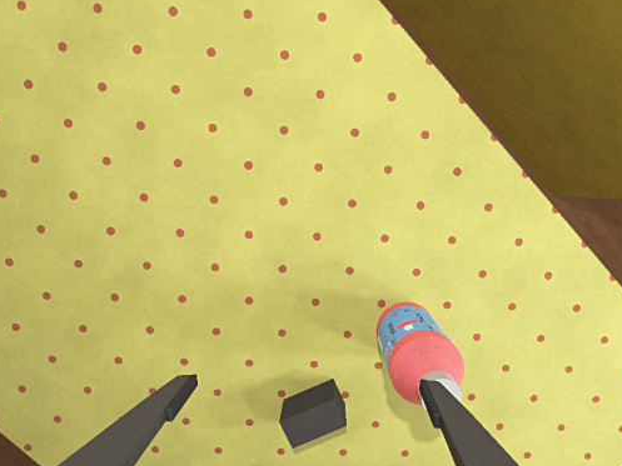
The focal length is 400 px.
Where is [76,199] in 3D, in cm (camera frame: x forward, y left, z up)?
(42.5, 23.7, 3.4)

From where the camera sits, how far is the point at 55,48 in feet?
1.34

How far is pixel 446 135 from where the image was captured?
401mm

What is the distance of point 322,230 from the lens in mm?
418

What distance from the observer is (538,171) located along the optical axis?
1.12m

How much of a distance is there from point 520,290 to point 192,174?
36.5 cm

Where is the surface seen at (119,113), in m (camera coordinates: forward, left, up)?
(0.412, 0.187, 0.118)

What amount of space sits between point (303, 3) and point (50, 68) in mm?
252

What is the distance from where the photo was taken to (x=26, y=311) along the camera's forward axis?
44.2 centimetres

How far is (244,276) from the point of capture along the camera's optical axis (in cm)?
42.7

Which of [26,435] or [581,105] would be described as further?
[581,105]

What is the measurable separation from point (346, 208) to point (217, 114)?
0.519ft

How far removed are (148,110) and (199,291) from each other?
0.19 m

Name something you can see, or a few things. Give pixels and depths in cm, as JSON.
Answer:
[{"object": "bottle", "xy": [418, 351], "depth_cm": 31.8}, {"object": "box", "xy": [313, 414], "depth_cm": 39.5}]

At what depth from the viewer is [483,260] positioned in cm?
41.5

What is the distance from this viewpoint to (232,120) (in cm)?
40.9

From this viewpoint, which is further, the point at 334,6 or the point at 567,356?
the point at 567,356
